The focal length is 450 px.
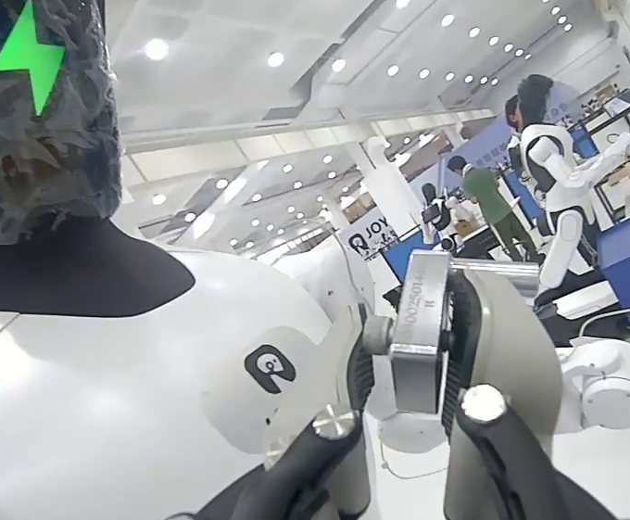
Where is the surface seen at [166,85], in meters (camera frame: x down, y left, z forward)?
(-1.675, 1.381, 4.680)

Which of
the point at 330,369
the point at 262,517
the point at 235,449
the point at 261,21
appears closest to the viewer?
the point at 262,517

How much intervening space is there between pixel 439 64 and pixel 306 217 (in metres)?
2.806

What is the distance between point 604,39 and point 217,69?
500.5 centimetres

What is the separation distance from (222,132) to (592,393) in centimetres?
565.0

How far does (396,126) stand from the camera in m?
6.307

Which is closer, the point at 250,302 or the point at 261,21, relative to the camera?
the point at 250,302

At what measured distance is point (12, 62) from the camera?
0.270 meters

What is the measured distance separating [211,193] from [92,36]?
582.3 centimetres

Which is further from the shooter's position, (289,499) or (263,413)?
(263,413)

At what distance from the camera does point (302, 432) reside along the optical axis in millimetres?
87

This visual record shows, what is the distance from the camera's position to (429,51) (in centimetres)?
614.4

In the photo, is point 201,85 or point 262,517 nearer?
point 262,517

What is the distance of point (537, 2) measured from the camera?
5.749 m

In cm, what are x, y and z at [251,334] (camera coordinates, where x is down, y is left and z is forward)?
(5.0, 4.0, 31.1)

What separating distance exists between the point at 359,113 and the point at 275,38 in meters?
1.976

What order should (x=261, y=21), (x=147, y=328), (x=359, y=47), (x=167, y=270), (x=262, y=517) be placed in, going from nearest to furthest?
(x=262, y=517) → (x=147, y=328) → (x=167, y=270) → (x=261, y=21) → (x=359, y=47)

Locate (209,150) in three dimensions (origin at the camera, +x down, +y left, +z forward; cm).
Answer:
(-125.5, 114.0, 548.7)

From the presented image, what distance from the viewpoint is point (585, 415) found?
0.469 meters

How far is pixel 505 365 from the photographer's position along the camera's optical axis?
95 mm

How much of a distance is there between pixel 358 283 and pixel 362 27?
228.30 inches

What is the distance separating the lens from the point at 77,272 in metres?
0.306

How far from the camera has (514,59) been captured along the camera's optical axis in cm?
612.2
